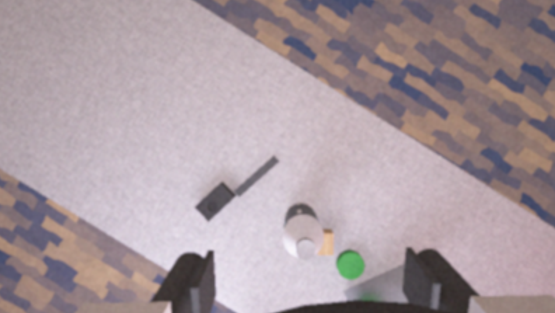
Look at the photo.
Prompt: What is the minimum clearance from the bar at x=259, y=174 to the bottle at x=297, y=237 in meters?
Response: 0.086

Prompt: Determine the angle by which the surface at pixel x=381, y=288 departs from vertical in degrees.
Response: 0

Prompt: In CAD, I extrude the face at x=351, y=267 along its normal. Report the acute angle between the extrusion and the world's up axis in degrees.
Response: 0

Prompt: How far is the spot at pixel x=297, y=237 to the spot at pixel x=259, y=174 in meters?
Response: 0.216

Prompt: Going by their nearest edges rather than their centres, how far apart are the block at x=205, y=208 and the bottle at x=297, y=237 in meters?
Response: 0.111

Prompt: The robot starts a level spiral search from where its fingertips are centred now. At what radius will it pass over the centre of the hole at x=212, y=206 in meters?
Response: 0.180

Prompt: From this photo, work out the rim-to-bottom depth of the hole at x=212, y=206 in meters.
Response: 0.007

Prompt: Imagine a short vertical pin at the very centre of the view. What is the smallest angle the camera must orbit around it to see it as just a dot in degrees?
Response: 2

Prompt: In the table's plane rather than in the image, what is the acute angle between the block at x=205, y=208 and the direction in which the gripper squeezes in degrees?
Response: 43

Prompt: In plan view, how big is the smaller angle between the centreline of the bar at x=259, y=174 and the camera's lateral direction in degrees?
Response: 42

